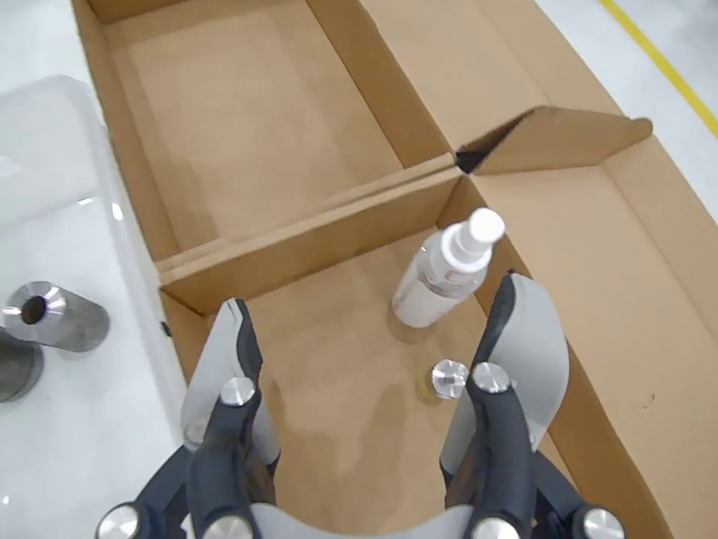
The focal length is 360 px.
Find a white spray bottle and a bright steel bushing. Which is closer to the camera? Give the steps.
White spray bottle: at (447, 272), depth ~ 18.3 cm
Bright steel bushing: at (53, 316), depth ~ 21.3 cm
Comparison: 18.3 < 21.3
Closer: white spray bottle
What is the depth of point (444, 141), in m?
0.258
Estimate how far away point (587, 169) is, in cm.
33.8
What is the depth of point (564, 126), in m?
0.256
